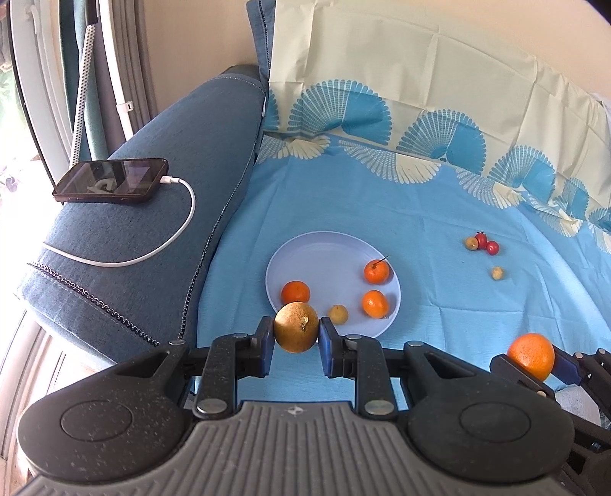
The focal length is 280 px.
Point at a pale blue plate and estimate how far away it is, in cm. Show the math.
Position in the image: (329, 260)
Edges: (270, 259), (399, 303)
Size in the image = √((399 - 270)² + (303 - 259)²) = 136 px
Actual size ≈ 20.2 cm
Distance = focal length · actual size / size in the image = 280 · 20.2 / 136 = 41.6 cm
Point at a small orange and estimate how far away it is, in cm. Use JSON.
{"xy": [374, 302], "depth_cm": 38.2}
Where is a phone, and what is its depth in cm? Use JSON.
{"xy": [130, 179], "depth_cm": 28.8}
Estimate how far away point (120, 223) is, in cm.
26.6
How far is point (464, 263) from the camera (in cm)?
48.5
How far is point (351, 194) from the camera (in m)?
0.578
